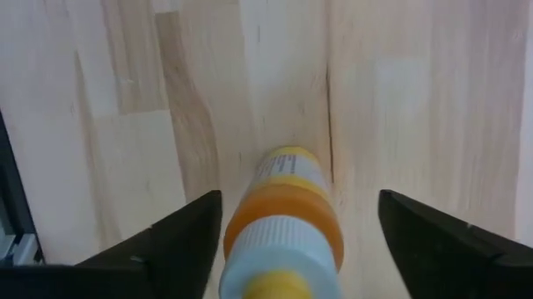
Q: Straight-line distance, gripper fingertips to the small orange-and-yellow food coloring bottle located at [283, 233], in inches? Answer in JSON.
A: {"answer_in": 1.9}
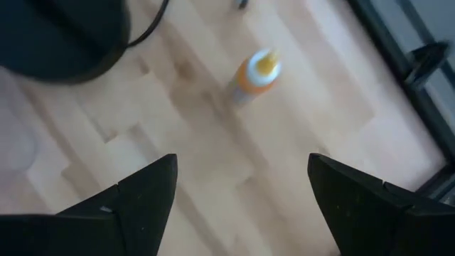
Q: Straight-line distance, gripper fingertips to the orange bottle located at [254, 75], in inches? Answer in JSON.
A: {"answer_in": 4.3}
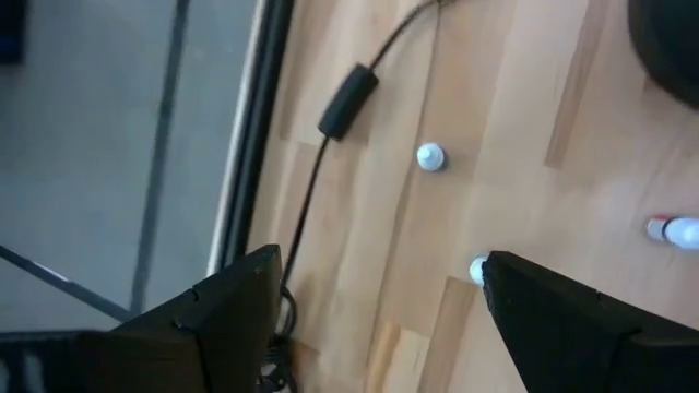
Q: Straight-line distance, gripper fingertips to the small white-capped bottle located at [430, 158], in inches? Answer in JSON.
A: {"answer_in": 6.1}
